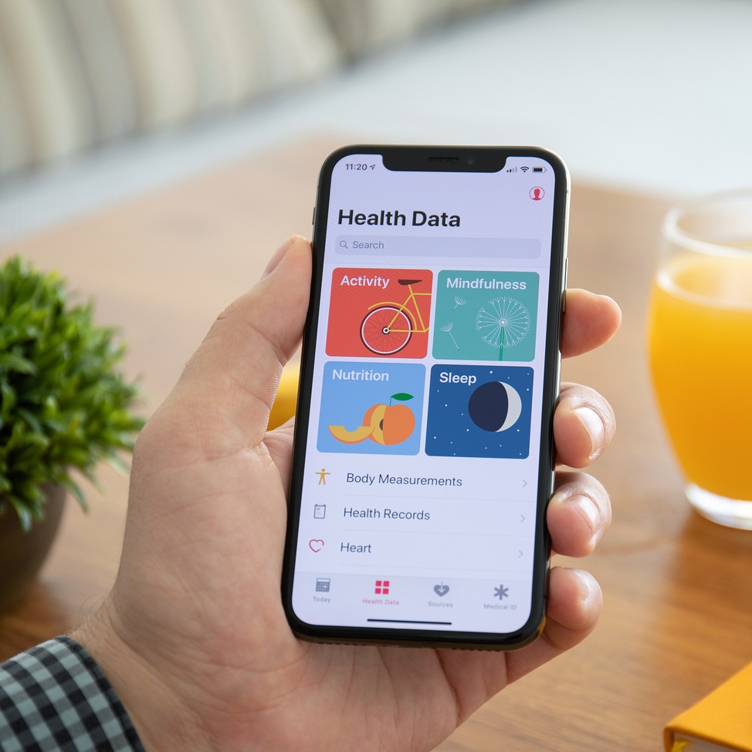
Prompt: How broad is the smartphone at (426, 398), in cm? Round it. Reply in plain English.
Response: Just about 7 cm.

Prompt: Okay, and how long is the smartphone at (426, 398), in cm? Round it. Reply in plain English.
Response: Looks like 14 cm.

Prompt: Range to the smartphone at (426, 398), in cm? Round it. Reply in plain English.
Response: Its depth is about 51 cm.

